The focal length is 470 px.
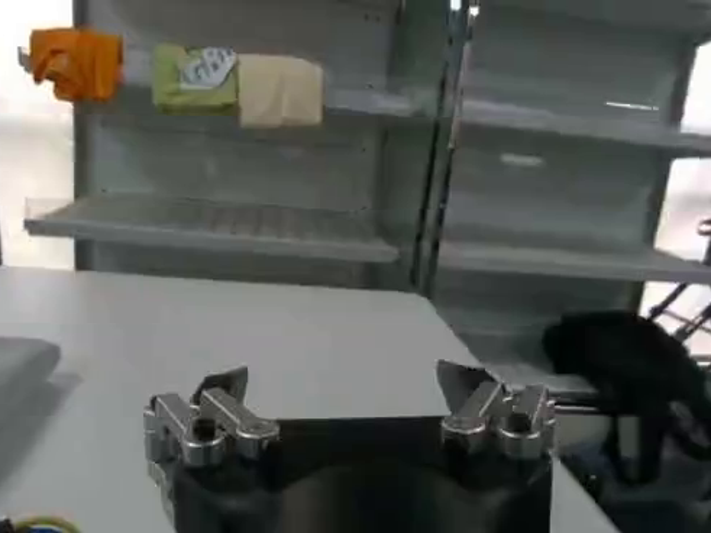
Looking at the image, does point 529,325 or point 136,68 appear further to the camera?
point 529,325

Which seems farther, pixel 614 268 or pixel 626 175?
pixel 626 175

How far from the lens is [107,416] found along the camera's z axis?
33.4 cm

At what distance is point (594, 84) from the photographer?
64.03 inches

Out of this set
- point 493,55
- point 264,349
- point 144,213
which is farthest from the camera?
point 493,55

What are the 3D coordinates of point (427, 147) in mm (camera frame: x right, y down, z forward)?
(166, -276, 1109)

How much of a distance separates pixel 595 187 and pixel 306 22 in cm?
113.4

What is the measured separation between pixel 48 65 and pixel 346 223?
2.766 ft

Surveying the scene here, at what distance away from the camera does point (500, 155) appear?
1.602 metres

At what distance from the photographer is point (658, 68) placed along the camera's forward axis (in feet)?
5.432

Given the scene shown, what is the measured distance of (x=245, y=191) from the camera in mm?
1509

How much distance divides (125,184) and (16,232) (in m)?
0.578

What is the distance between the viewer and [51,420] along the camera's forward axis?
1.052ft

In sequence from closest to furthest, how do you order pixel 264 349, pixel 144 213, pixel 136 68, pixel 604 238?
pixel 264 349 < pixel 136 68 < pixel 144 213 < pixel 604 238

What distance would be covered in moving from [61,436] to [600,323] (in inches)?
58.54

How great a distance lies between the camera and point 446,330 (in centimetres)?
56.5

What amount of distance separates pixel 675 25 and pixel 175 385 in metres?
1.745

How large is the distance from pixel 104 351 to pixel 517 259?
1112 millimetres

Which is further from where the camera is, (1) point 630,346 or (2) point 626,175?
(2) point 626,175

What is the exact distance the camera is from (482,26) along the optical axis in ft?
4.924

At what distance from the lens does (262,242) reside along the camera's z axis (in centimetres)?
115.6

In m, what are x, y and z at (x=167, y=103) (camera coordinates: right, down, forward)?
(-0.422, -0.363, 1.037)

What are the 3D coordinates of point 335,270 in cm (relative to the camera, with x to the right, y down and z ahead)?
(-7.0, 1.3, 157.5)
